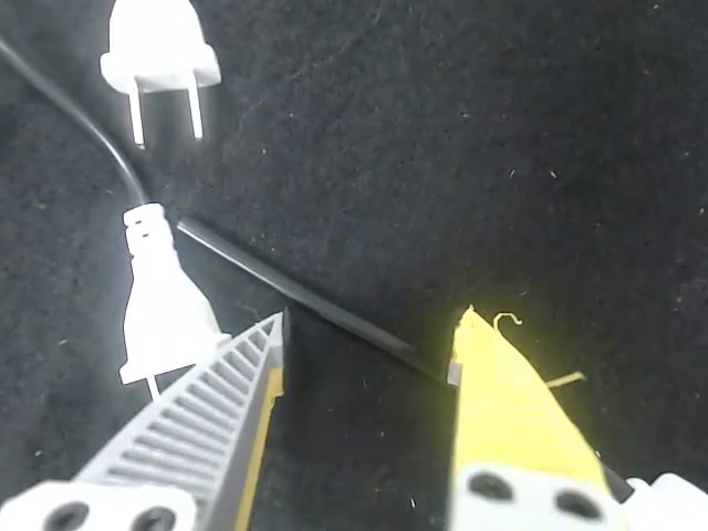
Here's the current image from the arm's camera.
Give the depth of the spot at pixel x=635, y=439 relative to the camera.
Roughly 0.132 m from the viewpoint.
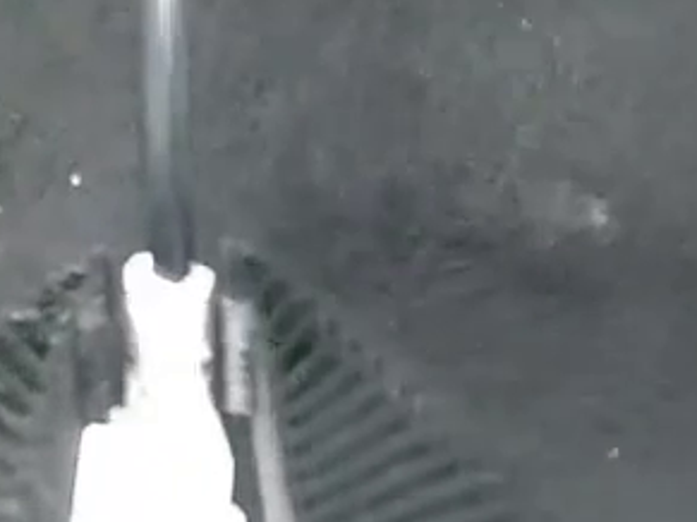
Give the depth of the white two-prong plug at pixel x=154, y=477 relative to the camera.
Roughly 0.128 m from the viewpoint.
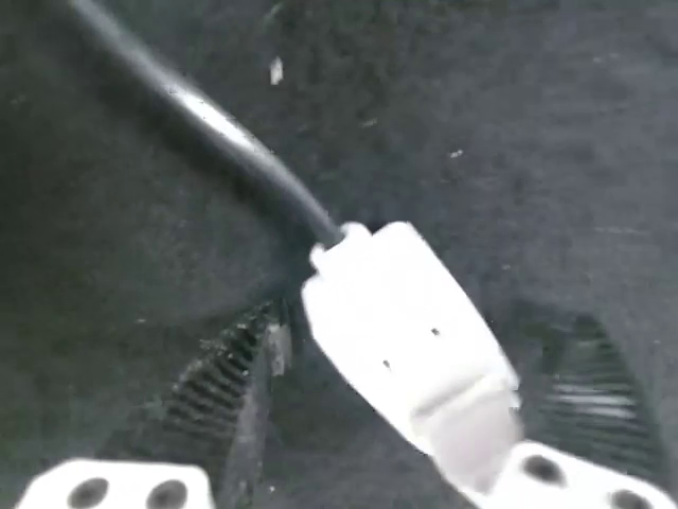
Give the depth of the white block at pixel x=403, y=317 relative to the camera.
Roughly 0.101 m from the viewpoint.
